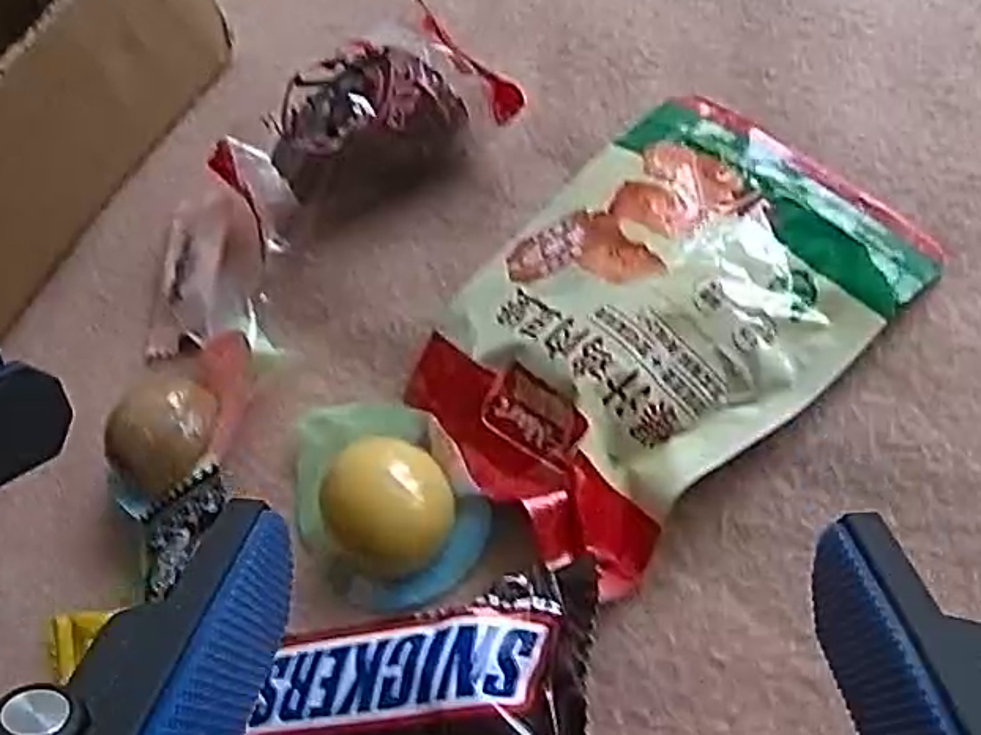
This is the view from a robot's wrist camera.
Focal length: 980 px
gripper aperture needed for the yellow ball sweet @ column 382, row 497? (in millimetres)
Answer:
26 millimetres.
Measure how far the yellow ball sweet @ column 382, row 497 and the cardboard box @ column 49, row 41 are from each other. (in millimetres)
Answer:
169 millimetres.
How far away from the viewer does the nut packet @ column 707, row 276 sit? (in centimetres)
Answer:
18.4 centimetres.
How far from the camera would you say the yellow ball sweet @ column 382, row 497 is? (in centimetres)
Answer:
17.4 centimetres.
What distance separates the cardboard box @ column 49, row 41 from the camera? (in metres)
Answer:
0.246 metres.
